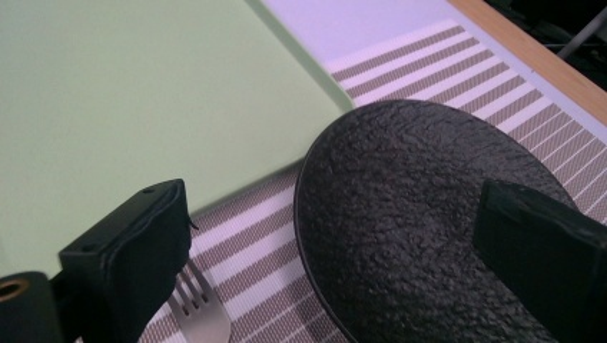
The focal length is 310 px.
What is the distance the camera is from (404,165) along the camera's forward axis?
0.786 ft

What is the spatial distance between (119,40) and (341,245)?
0.852 feet

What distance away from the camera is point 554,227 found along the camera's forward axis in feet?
0.22

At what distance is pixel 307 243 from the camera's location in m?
0.18

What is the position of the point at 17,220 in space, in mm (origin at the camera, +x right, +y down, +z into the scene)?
(-171, 30, 186)

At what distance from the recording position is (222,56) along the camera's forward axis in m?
0.28

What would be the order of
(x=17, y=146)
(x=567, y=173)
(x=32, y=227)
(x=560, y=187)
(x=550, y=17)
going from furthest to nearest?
1. (x=550, y=17)
2. (x=567, y=173)
3. (x=560, y=187)
4. (x=17, y=146)
5. (x=32, y=227)

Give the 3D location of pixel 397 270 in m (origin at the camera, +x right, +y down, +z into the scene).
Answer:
(0.060, 0.063, 0.197)

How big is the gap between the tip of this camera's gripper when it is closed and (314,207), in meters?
0.09

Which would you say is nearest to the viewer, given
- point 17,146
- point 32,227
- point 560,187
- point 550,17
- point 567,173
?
point 32,227

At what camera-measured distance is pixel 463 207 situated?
22.9cm

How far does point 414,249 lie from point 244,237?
0.11m

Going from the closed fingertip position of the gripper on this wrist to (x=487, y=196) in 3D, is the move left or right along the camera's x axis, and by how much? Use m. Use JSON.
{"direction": "right", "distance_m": 0.042}

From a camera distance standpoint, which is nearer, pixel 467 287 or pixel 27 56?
pixel 467 287

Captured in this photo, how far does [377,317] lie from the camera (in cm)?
17.4

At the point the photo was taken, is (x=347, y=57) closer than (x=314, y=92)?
No

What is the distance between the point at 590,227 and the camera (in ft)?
0.21

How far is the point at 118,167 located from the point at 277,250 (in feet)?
0.41

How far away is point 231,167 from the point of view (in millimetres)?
227

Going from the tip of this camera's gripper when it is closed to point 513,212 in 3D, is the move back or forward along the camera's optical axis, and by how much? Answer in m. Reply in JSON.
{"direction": "back", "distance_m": 0.036}

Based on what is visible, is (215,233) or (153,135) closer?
(215,233)

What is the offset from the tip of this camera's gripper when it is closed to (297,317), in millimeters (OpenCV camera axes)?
(-12, 80, 71)

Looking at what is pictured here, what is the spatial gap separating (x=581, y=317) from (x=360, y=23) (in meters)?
0.34

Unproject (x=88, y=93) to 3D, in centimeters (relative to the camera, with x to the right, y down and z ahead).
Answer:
(-16.7, -6.0, 24.0)

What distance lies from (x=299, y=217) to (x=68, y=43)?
251 mm

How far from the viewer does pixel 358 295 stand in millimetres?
180
